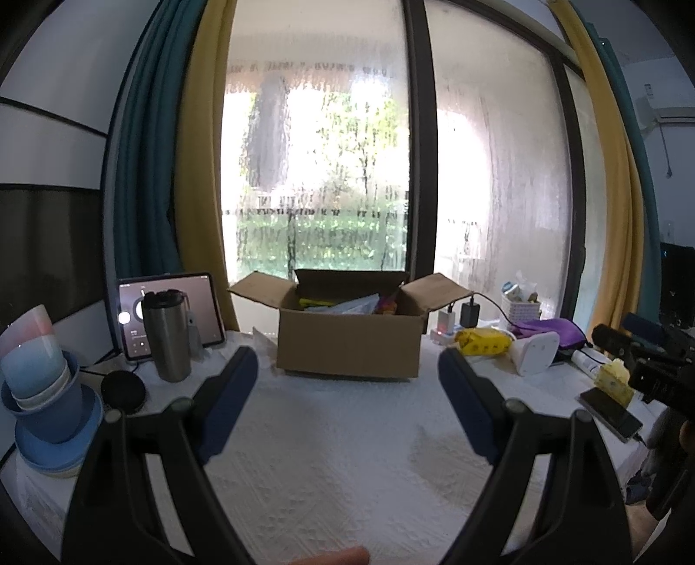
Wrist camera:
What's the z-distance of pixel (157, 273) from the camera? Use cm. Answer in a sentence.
It's roughly 51.7 centimeters from the lens.
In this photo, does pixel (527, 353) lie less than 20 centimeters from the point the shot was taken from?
No
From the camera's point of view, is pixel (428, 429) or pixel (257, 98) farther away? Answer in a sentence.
Pixel (257, 98) lies farther out.
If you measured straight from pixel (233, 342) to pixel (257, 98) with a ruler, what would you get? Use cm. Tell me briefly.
Close to 68.2 centimeters.
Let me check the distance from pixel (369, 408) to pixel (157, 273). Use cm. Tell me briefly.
~54.8 centimeters
